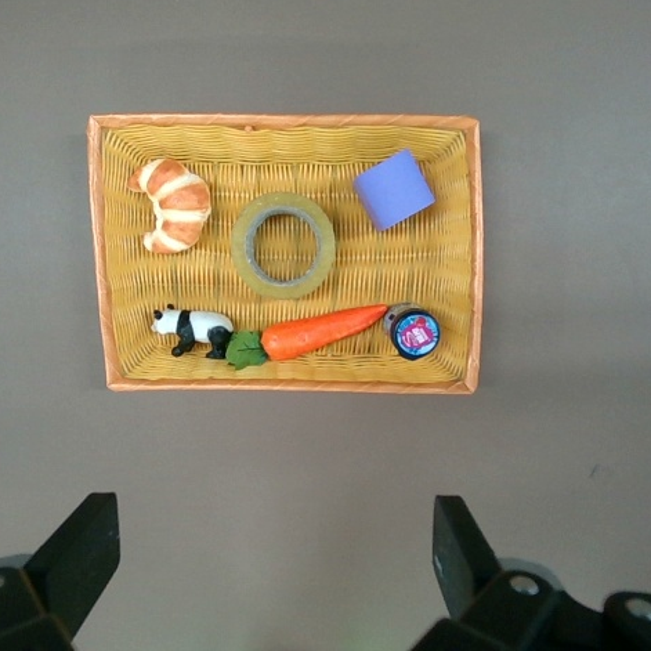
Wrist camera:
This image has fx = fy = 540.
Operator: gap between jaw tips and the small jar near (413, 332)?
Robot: 38.4 centimetres
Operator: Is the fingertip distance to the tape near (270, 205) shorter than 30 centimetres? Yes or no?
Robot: no
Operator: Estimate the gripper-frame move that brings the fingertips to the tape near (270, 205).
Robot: left 3.2 centimetres / up 15.2 centimetres / forward 40.8 centimetres
